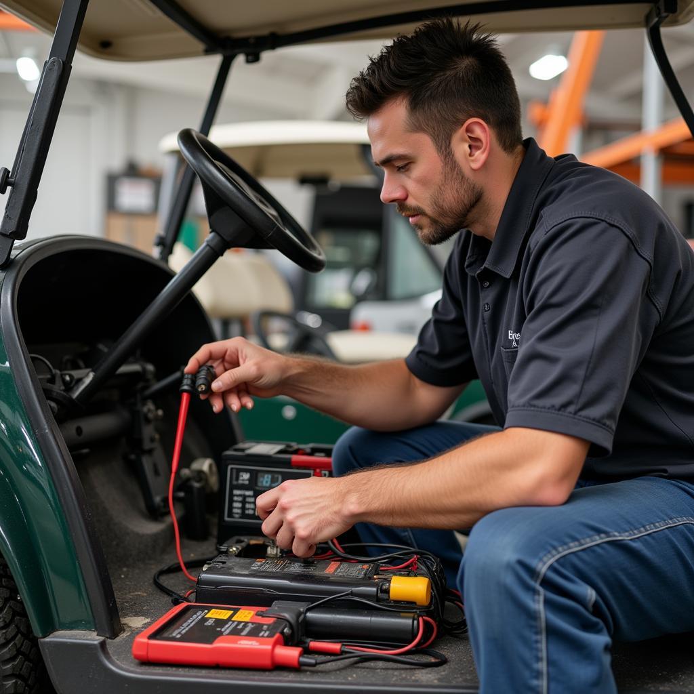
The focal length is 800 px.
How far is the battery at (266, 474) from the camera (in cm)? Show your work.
Edge pixels: (220, 475), (331, 475)
Real size ≈ 25.3 cm
Size in the image = 331 − 220 = 111 px
Distance from the camera = focal length × real size ÷ size in the image = 800 × 25.3 ÷ 111 = 182.3 cm
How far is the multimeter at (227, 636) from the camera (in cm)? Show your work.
Edge pixels: (133, 639), (302, 650)
Real size ≈ 26.5 cm
Size in the image = √((302 − 133)² + (650 − 639)²) = 169 px
Distance from the camera = focal length × real size ÷ size in the image = 800 × 26.5 ÷ 169 = 125.4 cm
